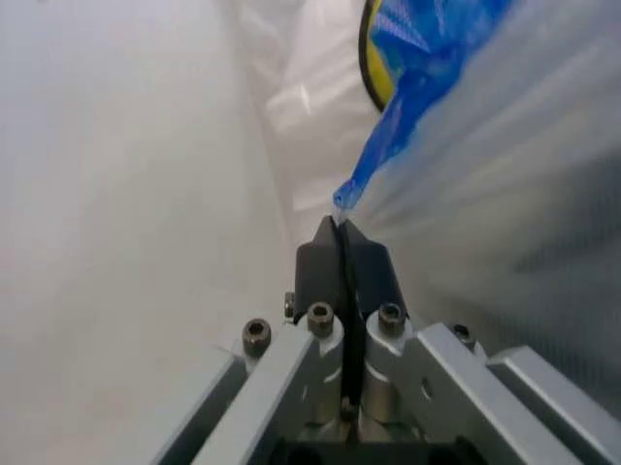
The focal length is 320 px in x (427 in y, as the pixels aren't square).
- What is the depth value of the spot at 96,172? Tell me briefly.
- Estimated at 0.227 metres.
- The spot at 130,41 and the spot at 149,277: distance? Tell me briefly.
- About 0.142 metres apart.
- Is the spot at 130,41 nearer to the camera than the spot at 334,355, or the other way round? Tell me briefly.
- The spot at 334,355, by the look of it.
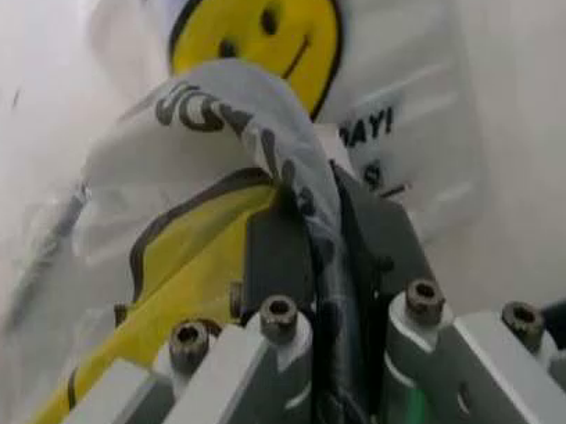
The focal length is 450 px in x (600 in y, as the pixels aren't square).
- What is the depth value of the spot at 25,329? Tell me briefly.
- Estimated at 0.197 metres.
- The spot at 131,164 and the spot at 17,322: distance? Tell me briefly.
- About 0.085 metres apart.
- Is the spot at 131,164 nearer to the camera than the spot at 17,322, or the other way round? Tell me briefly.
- The spot at 131,164, by the look of it.
